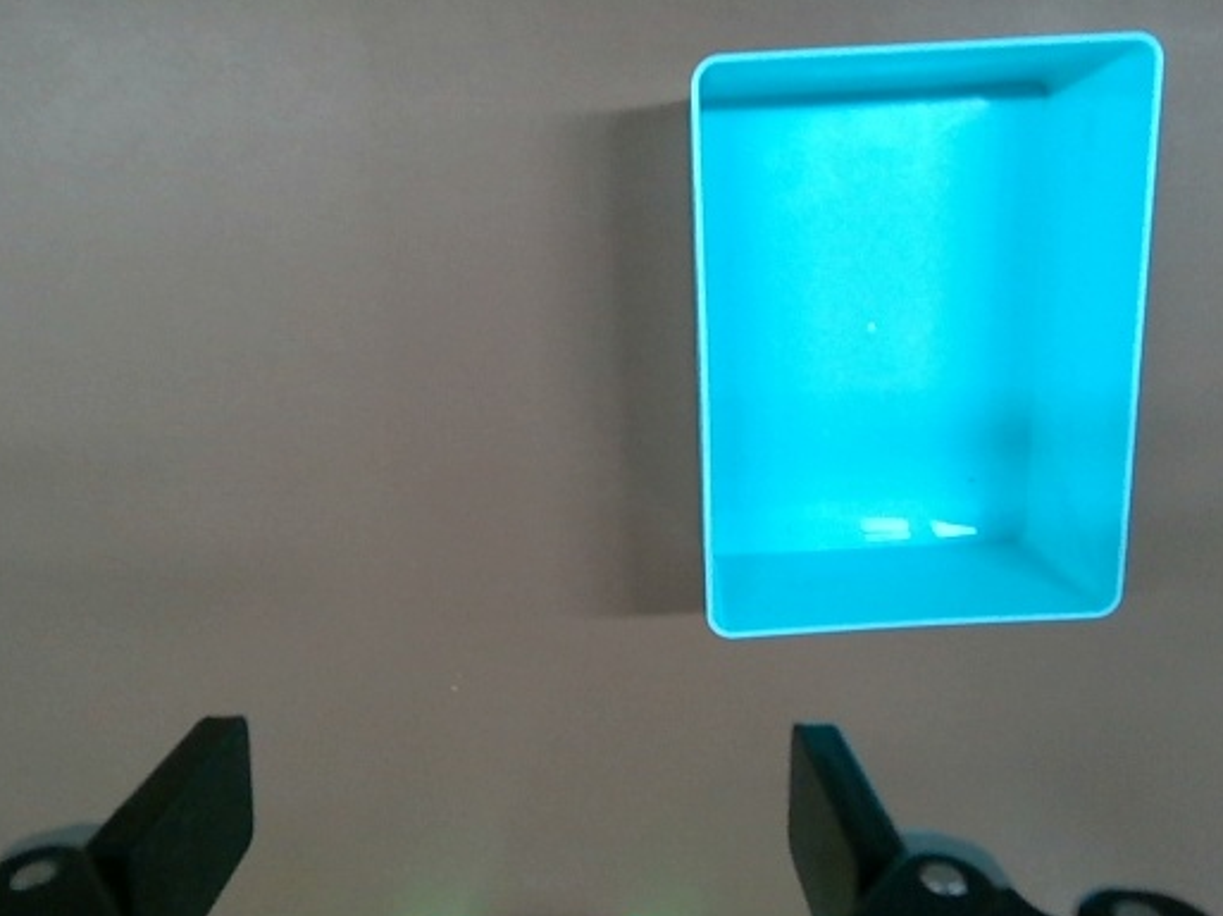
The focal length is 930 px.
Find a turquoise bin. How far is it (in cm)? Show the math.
Pixel: (926, 213)
Edge pixels: (700, 342), (1141, 328)
Size in pixels = √((1141 − 700)² + (342 − 328)²) = 441 px
Physical size ≈ 25.0 cm
Depth = focal length × physical size / size in pixels = 930 × 25.0 / 441 = 52.7 cm
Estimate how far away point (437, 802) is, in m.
0.670
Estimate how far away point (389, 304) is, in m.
0.594
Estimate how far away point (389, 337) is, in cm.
59.9
